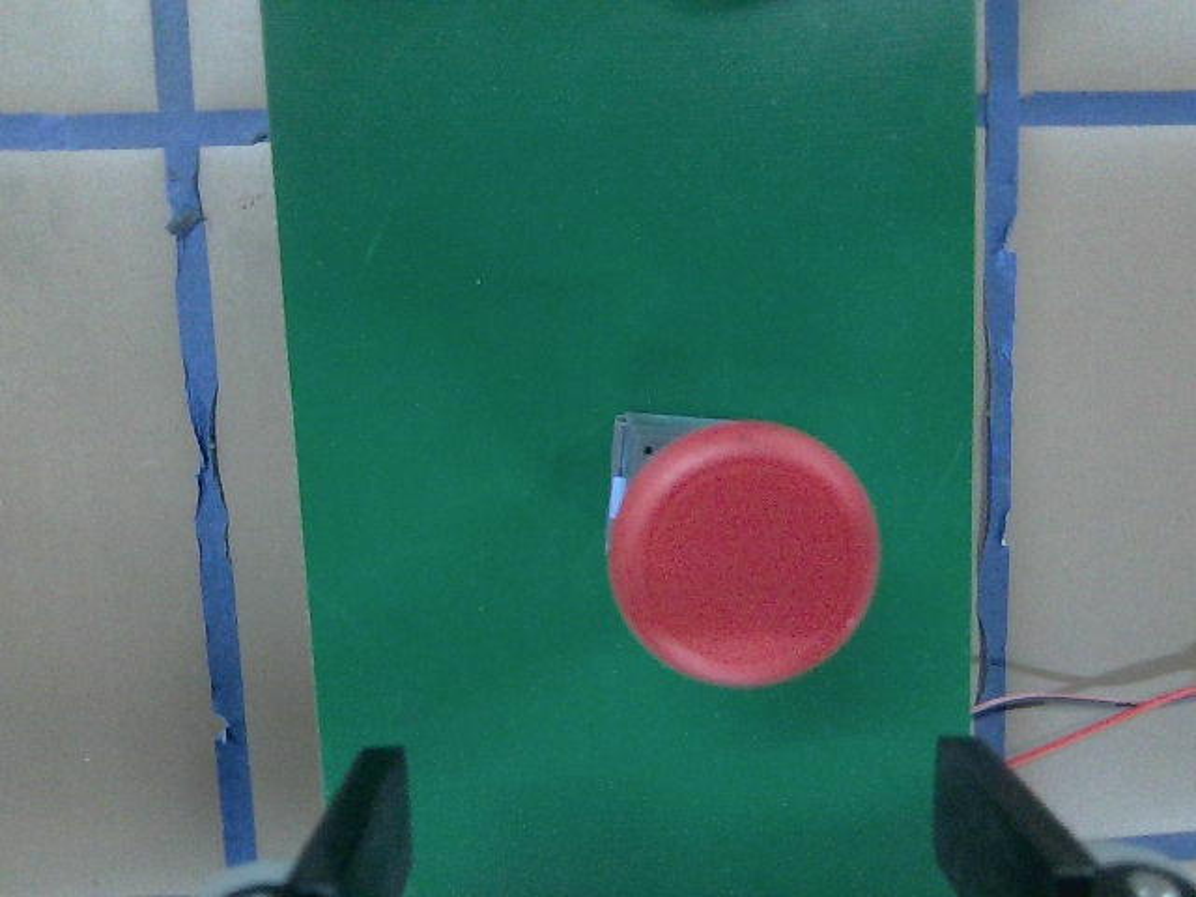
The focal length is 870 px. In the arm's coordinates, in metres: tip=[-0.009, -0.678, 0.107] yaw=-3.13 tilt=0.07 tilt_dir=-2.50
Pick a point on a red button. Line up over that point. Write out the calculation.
Red button: pixel (744, 537)
Spot straight below the gripper: (645, 692)
Offset right in the picture ~ 0.009 m
Offset up in the picture ~ 0.046 m
Picture right, in the arm's axes = (cos(yaw), sin(yaw)) = (cos(-3.13), sin(-3.13)) = (-1.000, -0.012)
Picture up, in the arm's axes = (-sin(yaw), cos(yaw)) = (0.012, -1.000)
Move = offset right * picture right + offset up * picture up = 0.009 * (-1.000, -0.012) + 0.046 * (0.012, -1.000) = (-0.008, -0.046) m
New position = tip + move = (-0.009, -0.678) + (-0.008, -0.046) = (-0.017, -0.724) m
Length of the move = sqrt((-0.008)**2 + (-0.046)**2) = 0.047 m
Lined up before moving (within 0.02 m)? 0.047 >= 0.02, so no
